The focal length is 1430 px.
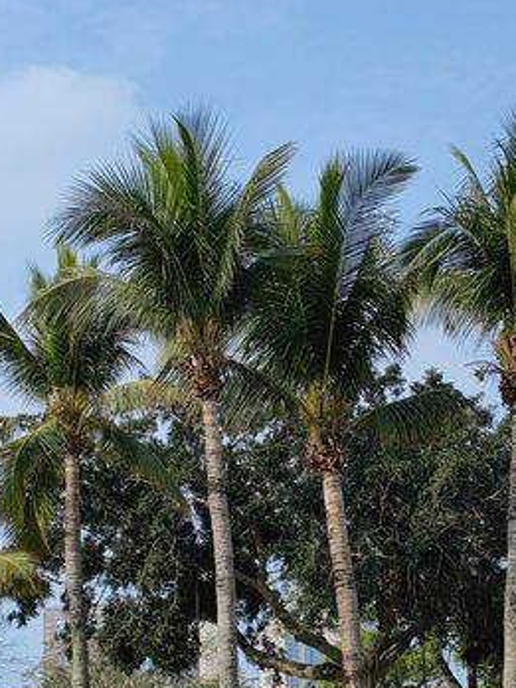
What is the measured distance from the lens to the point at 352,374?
25.2m

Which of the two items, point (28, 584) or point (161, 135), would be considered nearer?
point (161, 135)

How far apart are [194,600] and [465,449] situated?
8639 mm

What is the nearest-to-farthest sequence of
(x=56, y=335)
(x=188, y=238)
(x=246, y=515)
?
(x=188, y=238) → (x=56, y=335) → (x=246, y=515)

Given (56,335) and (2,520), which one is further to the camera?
(2,520)

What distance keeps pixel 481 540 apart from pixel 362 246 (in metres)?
13.8

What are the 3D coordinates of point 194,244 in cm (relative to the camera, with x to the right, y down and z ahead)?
(-103, -163, 2368)

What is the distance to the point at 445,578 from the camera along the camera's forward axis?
37.0 meters

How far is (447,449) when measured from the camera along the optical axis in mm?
37467

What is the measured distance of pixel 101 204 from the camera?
23.6 meters

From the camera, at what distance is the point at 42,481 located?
34.4 m

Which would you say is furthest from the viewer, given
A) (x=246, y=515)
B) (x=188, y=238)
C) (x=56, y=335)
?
(x=246, y=515)

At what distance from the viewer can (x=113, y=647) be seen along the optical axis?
40.6 m

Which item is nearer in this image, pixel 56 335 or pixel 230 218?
pixel 230 218

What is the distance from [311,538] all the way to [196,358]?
1285cm

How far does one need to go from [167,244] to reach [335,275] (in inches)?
120

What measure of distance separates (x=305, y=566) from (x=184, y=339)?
1336 cm

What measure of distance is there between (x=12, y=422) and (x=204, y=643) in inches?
529

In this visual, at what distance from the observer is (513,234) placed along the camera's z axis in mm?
25615

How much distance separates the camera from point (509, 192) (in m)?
26.6

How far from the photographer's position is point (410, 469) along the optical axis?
37611mm

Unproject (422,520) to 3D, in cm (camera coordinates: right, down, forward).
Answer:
(422, 455, 3654)

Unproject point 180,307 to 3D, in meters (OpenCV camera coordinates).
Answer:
(-1.27, -0.60, 23.89)
